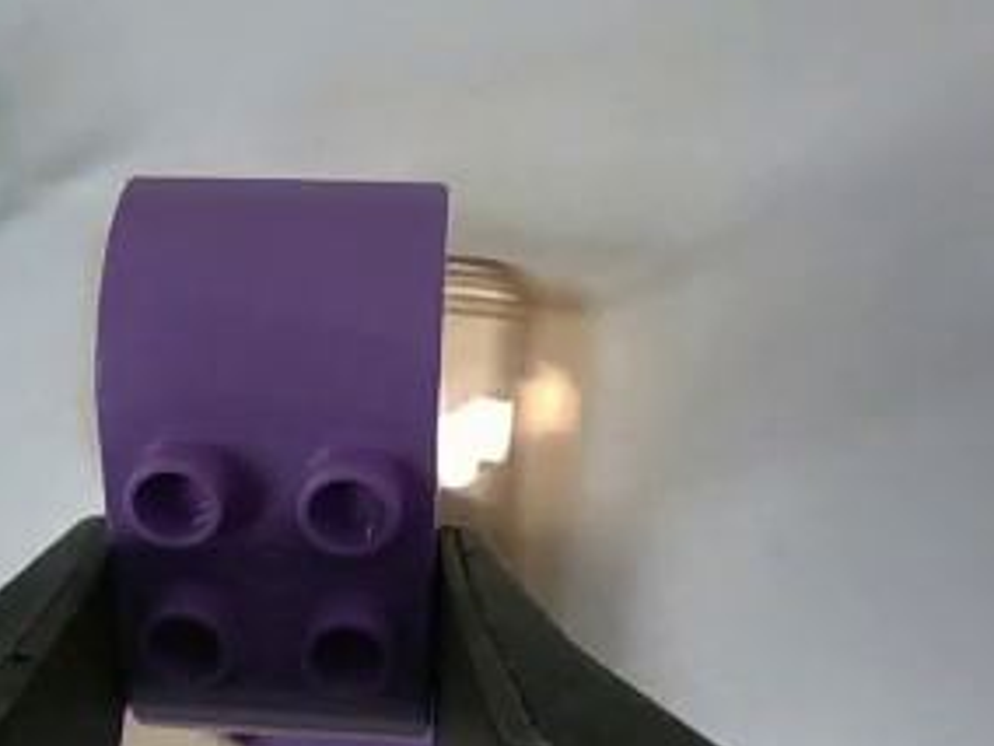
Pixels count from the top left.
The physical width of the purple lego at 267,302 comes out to 3 centimetres.
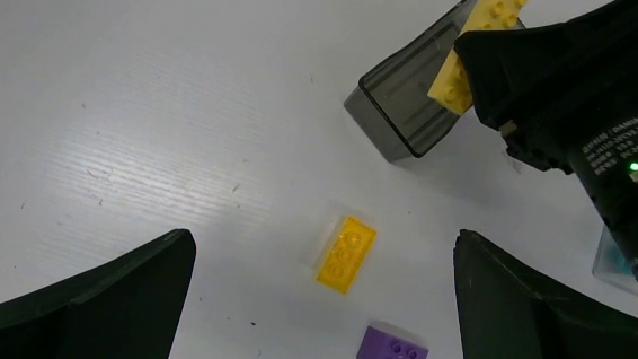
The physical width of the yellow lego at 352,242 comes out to 4 centimetres.
